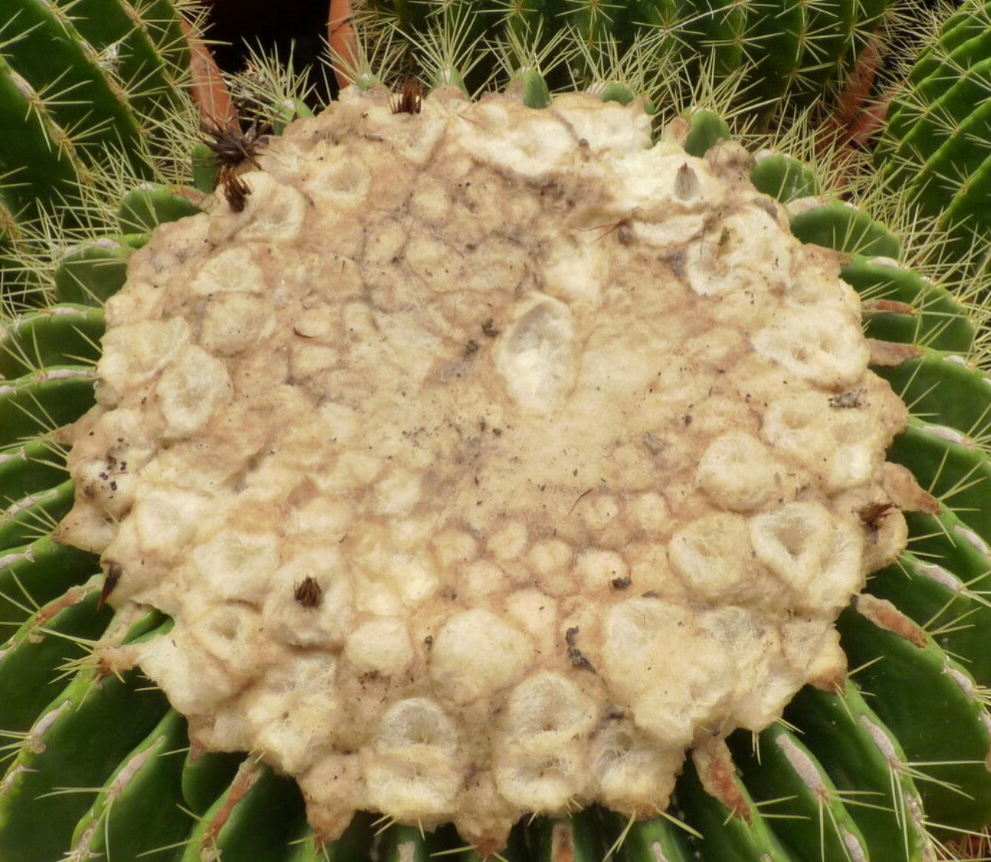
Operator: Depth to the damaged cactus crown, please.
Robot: 52.4 cm
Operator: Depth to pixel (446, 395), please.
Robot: 53.5 cm
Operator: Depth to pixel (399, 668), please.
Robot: 49.5 cm
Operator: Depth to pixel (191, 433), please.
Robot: 53.0 cm
